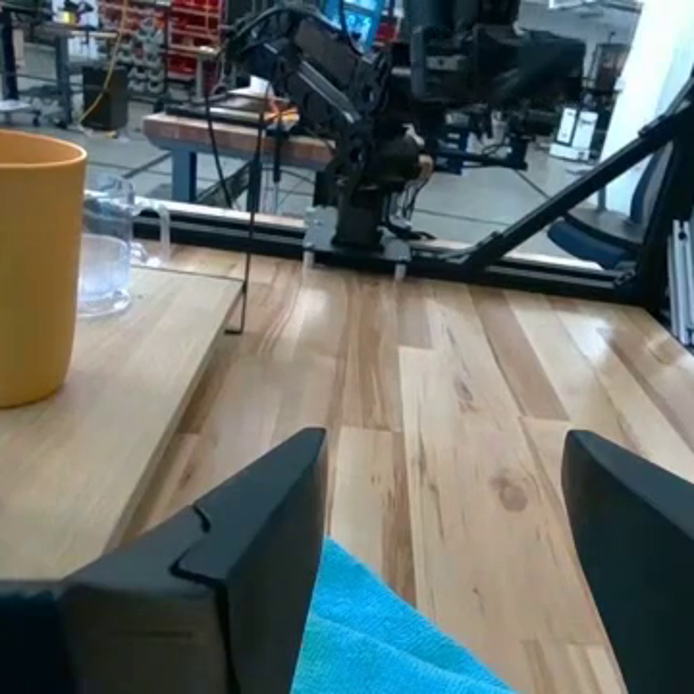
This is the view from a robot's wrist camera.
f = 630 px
What tool-frame translation puts the tip on the teal cloth near column 396, row 646?
1.2cm to the left, 14.6cm down, 10.3cm forward
